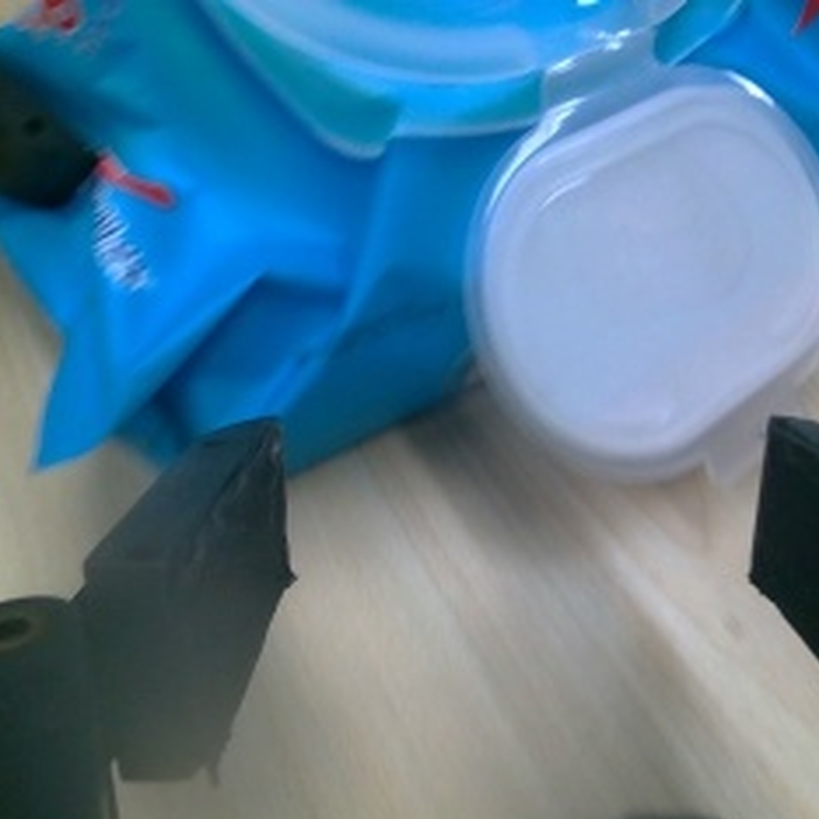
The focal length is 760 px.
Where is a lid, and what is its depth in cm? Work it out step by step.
Location: (659, 271)
Endpoints: (553, 446), (762, 98)
Span in the image = √((762 − 553)² + (446 − 98)²) = 406 px
Actual span ≈ 7.8 cm
Depth = focal length × actual span / span in the image = 760 × 7.8 / 406 = 14.6 cm
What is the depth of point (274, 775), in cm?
13.0
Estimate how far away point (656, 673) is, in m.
0.14
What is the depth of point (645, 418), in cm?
13.5
